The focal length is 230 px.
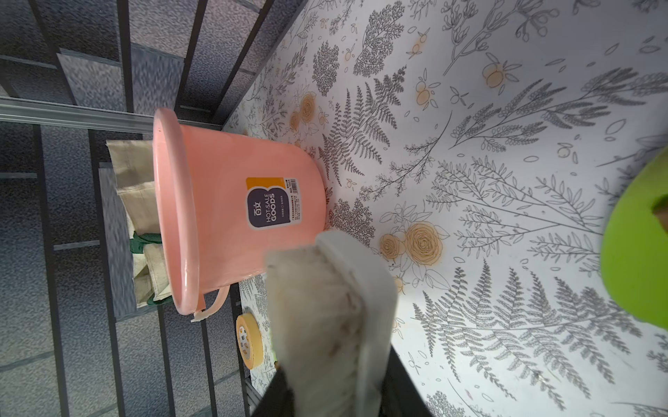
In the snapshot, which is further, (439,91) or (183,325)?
(183,325)

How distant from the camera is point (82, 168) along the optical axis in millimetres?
548

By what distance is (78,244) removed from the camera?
528mm

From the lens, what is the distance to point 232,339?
71.2cm

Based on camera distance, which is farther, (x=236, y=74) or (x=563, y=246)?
(x=236, y=74)

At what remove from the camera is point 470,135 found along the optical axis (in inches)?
7.36

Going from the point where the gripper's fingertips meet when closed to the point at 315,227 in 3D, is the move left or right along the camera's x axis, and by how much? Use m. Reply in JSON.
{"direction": "left", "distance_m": 0.030}

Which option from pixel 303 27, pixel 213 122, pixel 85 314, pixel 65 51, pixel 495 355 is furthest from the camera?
pixel 213 122

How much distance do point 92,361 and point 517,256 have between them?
80.7 cm

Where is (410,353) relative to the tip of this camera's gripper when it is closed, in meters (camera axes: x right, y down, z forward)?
(0.077, 0.092, 0.155)

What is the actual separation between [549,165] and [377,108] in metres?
0.157

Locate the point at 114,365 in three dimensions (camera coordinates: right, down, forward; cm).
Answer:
(-51.4, 33.3, 53.6)

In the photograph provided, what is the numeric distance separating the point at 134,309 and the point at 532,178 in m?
0.796

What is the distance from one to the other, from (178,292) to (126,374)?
18.39 inches

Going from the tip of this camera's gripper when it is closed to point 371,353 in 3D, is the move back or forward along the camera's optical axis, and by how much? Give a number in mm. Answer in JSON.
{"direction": "back", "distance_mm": 26}

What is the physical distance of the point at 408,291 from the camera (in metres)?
0.244

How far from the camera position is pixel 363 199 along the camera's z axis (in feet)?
0.919

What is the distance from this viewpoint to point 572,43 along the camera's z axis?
140 mm

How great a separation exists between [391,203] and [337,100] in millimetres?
145

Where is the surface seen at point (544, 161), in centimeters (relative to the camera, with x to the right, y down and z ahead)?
(13.7, -3.1, 15.5)

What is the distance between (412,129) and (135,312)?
0.735 metres

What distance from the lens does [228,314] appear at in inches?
28.13

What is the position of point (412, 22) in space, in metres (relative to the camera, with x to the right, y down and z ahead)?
(0.069, -0.161, 0.215)

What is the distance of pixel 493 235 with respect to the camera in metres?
0.181

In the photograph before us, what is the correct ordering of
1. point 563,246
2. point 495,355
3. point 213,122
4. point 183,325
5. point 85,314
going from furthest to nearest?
point 213,122 > point 183,325 > point 85,314 > point 495,355 > point 563,246

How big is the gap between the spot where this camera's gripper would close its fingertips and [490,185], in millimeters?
159

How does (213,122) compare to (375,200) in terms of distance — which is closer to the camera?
(375,200)
